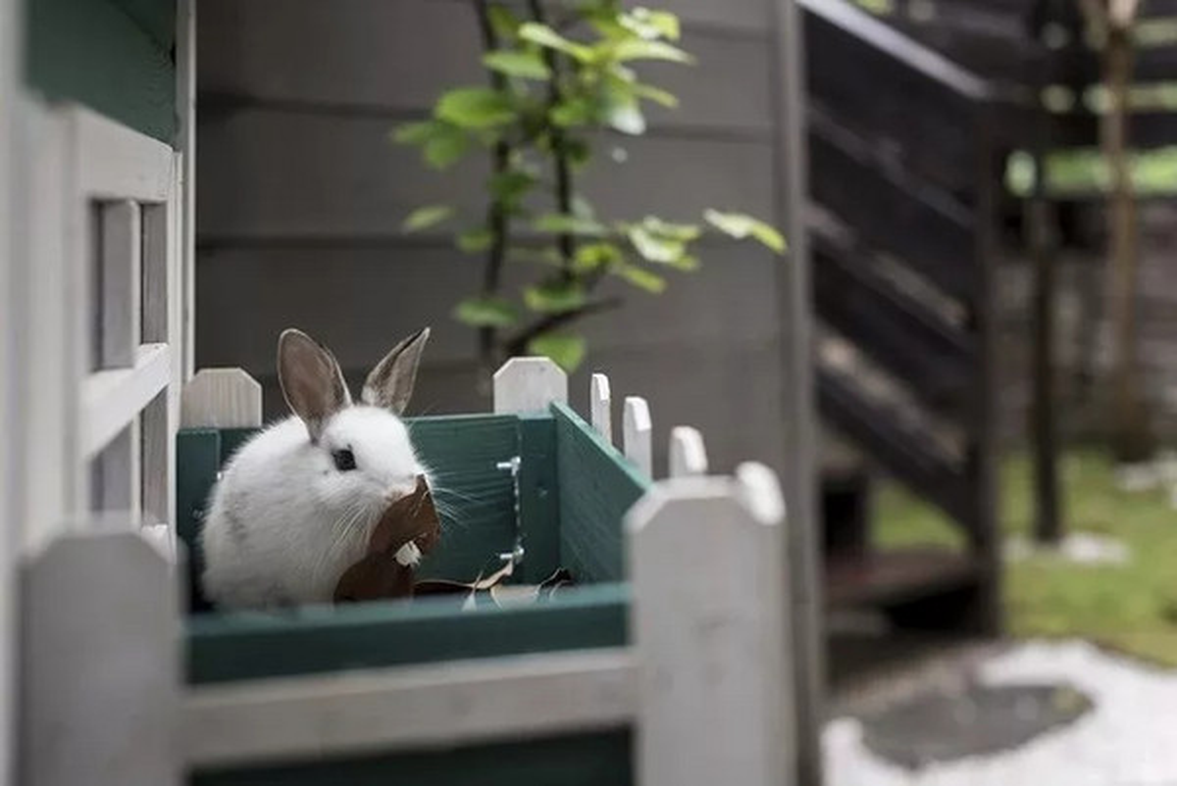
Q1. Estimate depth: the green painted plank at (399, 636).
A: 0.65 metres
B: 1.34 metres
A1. B

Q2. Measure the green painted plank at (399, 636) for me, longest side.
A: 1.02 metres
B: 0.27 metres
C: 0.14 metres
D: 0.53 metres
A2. B

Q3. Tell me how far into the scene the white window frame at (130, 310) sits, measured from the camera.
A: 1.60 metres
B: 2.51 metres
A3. A

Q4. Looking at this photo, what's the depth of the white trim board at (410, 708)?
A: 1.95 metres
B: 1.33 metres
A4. B

